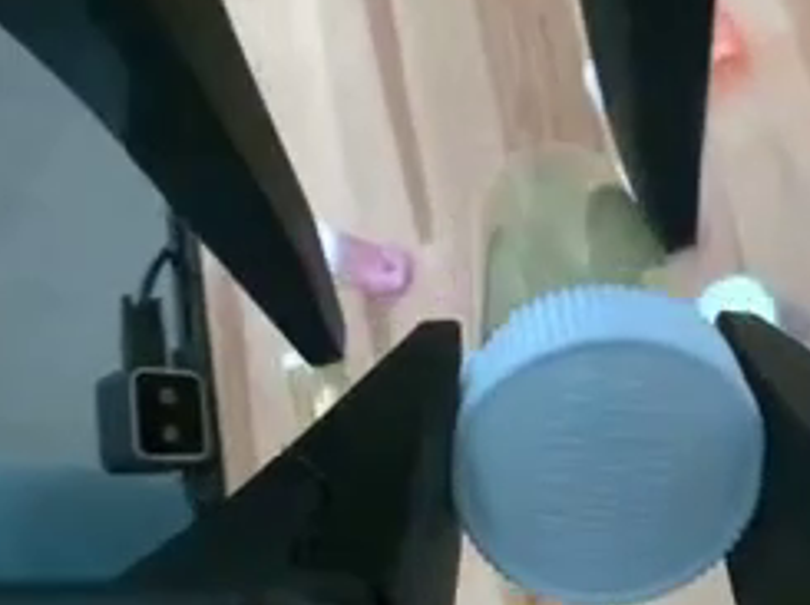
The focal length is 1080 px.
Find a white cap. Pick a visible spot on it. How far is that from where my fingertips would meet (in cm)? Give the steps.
Where the fingertips would meet: at (571, 365), depth ≈ 10.9 cm
White cap: at (606, 421), depth ≈ 8.6 cm
Forward = object depth − fingertip depth = 8.6 − 10.9 = -2.3 cm
Right of the fingertips ≈ 0.1 cm
Down from the fingertips ≈ 0.1 cm
Distance = √(forward² + right² + down²) = √((-2.3)² + 0.1² + 0.1²) = 2.3 cm
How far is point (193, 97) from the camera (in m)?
0.12
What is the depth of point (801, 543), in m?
0.08
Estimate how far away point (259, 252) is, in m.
0.12
